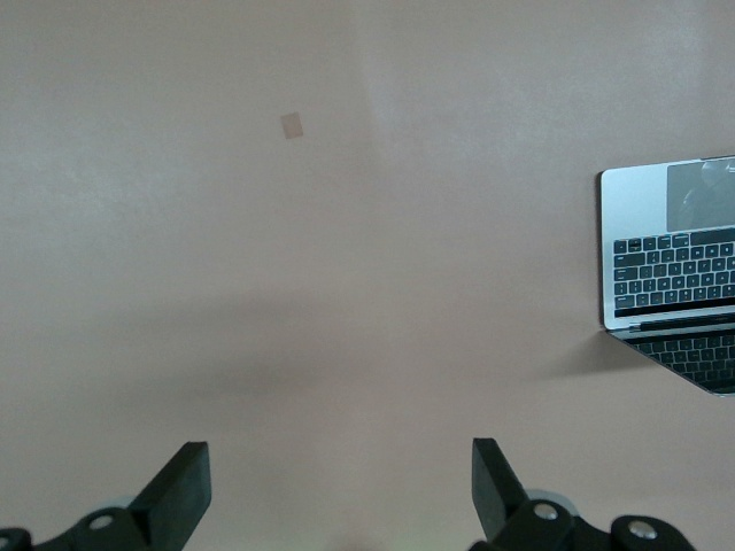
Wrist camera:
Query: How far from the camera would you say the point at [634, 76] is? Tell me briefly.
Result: Around 0.539 meters.
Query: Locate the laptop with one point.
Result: [672, 270]
